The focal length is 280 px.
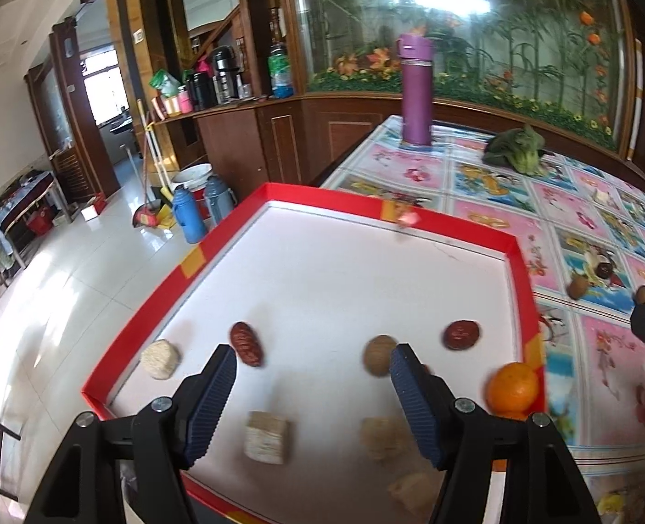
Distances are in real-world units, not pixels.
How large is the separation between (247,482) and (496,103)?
1527 mm

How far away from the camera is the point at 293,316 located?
19.4 cm

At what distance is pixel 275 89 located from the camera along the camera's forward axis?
1.27 metres

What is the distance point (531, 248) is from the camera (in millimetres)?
250

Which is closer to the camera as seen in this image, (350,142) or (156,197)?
(350,142)

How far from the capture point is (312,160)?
5.029 feet

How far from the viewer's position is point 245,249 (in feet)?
0.83

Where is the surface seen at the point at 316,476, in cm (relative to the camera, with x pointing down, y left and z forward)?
(10.9, 0.2, 11.4)

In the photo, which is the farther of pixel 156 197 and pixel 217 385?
pixel 156 197

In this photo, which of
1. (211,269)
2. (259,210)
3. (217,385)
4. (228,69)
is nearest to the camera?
(217,385)

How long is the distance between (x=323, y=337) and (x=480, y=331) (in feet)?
0.35

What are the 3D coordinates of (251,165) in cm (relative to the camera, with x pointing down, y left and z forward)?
(-54.8, 39.2, 149.3)

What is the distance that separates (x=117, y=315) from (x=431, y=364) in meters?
1.59

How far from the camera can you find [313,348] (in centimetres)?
17.4

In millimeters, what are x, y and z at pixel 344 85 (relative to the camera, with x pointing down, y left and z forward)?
(-893, -120, 1225)

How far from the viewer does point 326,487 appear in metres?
0.11

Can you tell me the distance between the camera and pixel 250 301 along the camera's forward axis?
0.21 metres

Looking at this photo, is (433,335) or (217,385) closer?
(217,385)

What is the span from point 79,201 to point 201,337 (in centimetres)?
430.4

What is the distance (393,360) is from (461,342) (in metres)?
0.08

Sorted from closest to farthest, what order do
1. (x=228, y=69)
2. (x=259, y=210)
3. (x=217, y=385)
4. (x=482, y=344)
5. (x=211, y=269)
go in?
(x=217, y=385), (x=482, y=344), (x=211, y=269), (x=259, y=210), (x=228, y=69)

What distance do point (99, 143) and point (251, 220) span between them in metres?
3.59

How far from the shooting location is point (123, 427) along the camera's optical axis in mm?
59
